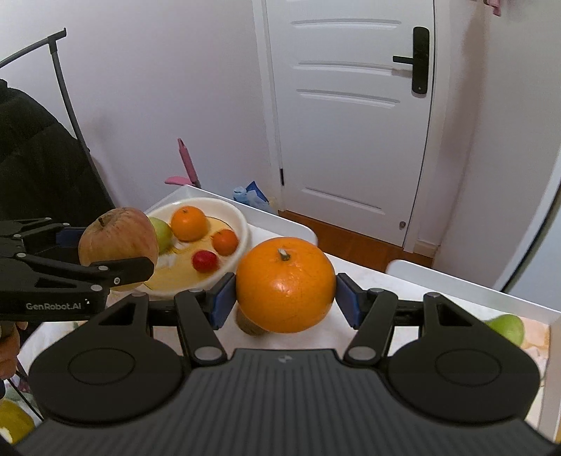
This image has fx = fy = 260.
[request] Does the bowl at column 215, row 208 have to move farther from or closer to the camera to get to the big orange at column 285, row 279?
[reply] closer
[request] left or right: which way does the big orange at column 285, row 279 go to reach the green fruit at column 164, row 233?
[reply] left
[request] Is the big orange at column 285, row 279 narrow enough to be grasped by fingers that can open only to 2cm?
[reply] no
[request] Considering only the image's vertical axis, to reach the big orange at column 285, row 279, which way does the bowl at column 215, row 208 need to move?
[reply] down
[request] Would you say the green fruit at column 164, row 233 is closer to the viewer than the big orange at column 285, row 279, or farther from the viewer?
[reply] farther
